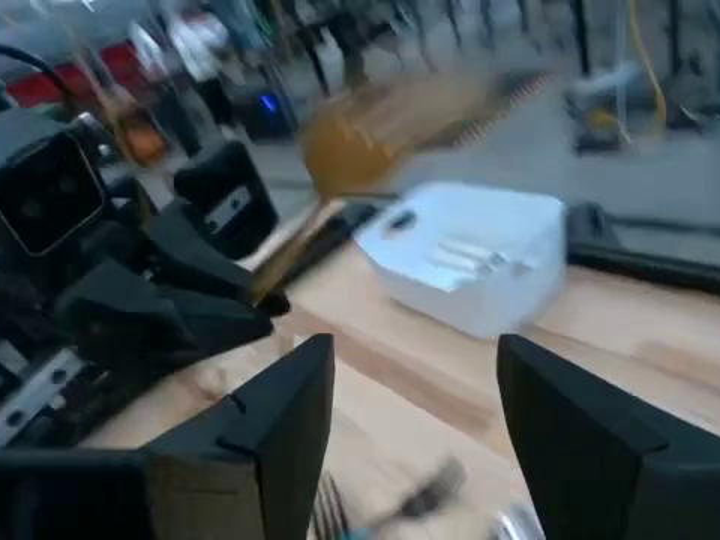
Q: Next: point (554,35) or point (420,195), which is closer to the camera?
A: Point (420,195).
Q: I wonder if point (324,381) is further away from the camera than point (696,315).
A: No.
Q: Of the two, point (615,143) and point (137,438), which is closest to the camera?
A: Point (137,438).
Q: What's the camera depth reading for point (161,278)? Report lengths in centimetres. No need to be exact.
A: 23 cm.
